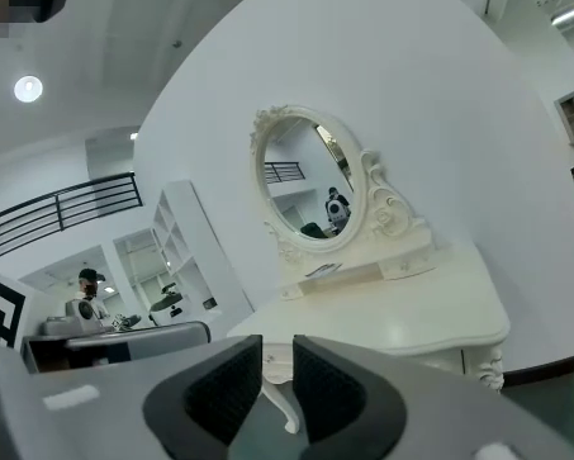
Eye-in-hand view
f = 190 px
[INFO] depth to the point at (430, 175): 53.4cm.
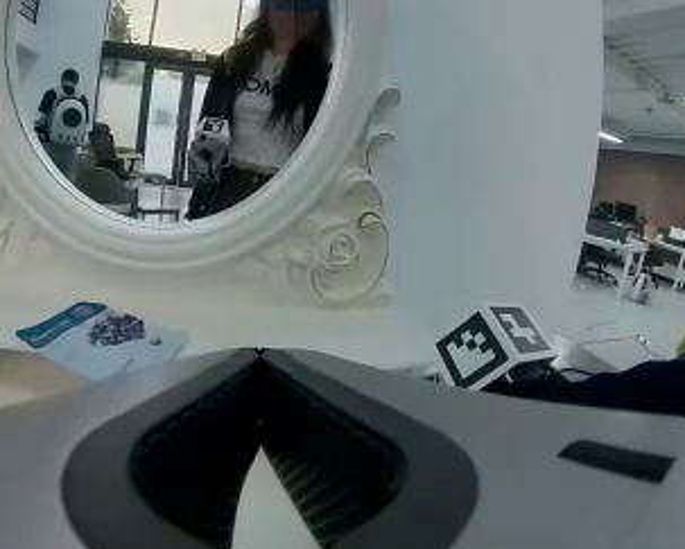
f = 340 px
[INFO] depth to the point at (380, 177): 47.3cm.
